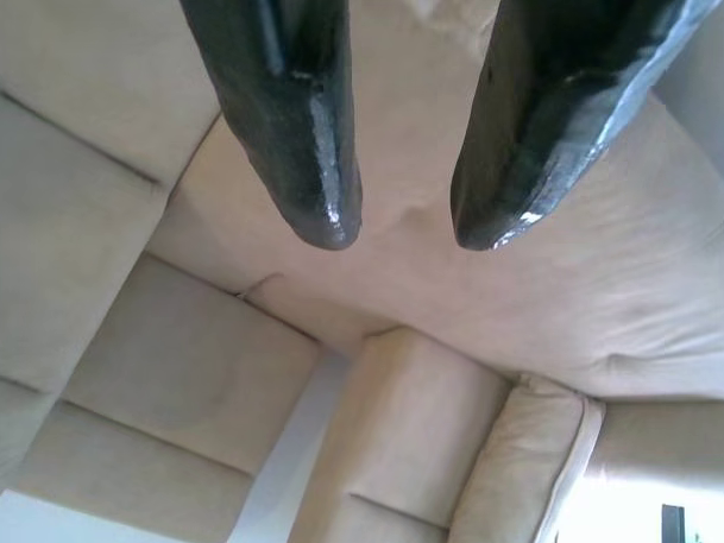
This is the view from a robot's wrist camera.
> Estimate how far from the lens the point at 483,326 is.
92.9 cm
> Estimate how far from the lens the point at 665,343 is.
86.3 cm
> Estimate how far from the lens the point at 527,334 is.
91.5 cm
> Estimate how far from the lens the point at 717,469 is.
93.6 cm
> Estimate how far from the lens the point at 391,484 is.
99.8 cm
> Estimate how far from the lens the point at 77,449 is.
99.2 cm
